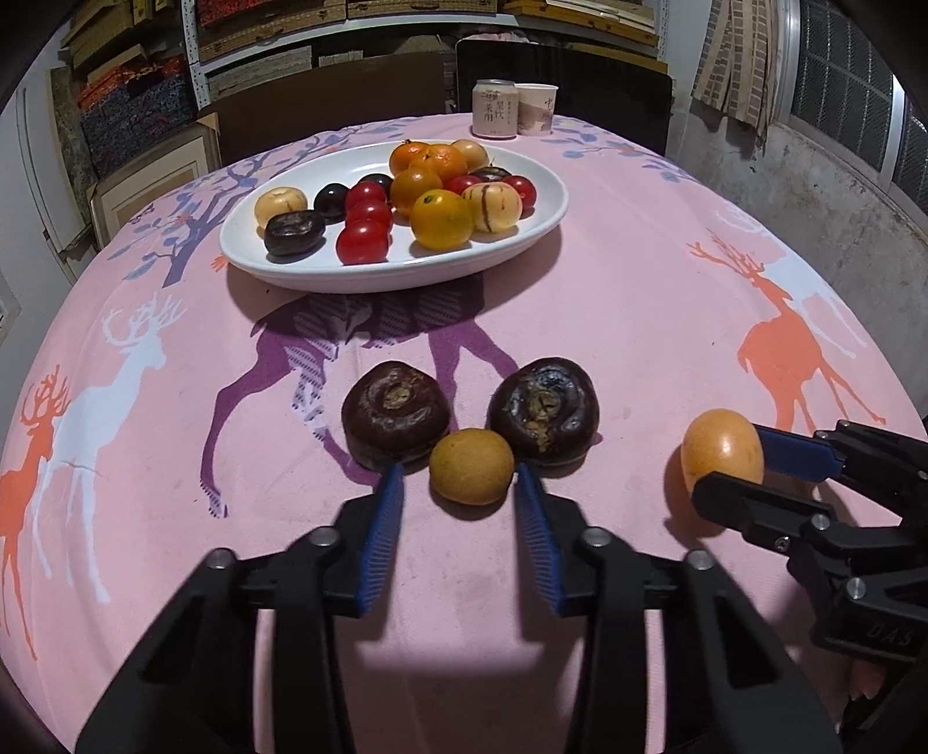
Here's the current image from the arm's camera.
[request] In the real world, how wide is the small yellow-brown fruit located at (471, 473)?
[reply] 1 inch
[request] Estimate depth: the paper cup located at (536, 109).
[reply] 16 inches
[request] Which one is closer up, the small yellow-brown fruit located at (471, 473) or the pink tablecloth located at (609, 324)?
[reply] The small yellow-brown fruit
